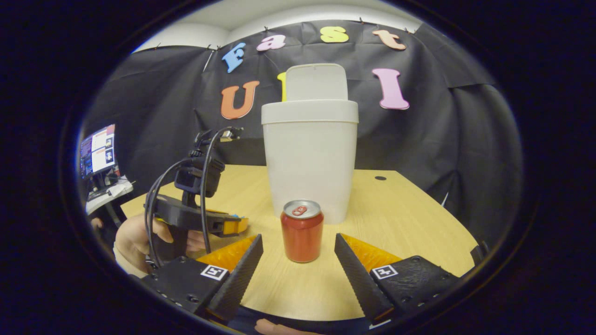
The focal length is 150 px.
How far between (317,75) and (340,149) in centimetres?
32.0

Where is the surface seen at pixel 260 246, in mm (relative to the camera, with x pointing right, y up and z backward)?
(-41, -88, -134)

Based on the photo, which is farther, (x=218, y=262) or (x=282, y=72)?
(x=282, y=72)

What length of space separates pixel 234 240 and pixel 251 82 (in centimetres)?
100.7

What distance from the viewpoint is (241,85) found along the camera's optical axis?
79.3 centimetres

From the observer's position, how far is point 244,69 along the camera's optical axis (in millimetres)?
751

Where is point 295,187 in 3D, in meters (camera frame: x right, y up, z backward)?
(-0.009, -0.036, -0.311)

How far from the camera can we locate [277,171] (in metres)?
0.31

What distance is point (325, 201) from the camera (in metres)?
0.30

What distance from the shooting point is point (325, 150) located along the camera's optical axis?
268 millimetres

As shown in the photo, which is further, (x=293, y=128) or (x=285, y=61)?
(x=285, y=61)

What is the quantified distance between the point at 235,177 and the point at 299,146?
1.697 ft

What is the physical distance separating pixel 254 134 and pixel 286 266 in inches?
32.54

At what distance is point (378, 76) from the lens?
54.3 cm

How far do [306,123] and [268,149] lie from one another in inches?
3.93

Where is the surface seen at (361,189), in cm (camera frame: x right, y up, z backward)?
(22.3, -7.0, -50.7)

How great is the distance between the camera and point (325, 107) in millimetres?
240

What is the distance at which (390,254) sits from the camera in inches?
3.34

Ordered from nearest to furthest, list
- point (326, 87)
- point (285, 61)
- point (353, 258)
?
point (353, 258)
point (326, 87)
point (285, 61)

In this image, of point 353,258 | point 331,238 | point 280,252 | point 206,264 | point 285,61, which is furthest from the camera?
point 285,61

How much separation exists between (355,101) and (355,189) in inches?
20.31

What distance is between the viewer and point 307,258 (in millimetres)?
204

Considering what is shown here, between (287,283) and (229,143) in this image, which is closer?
(287,283)
